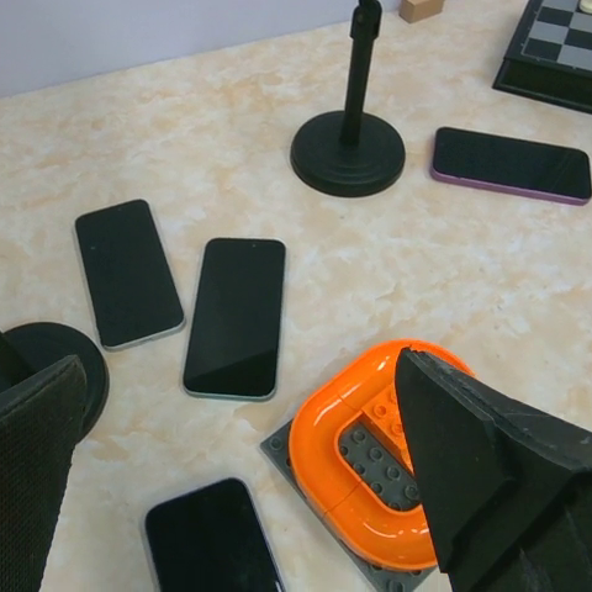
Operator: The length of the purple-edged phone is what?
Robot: 0.145 m, roughly.
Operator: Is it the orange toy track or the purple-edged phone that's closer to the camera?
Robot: I'd say the orange toy track.
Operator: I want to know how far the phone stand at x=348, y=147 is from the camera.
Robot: I'd estimate 0.516 m.
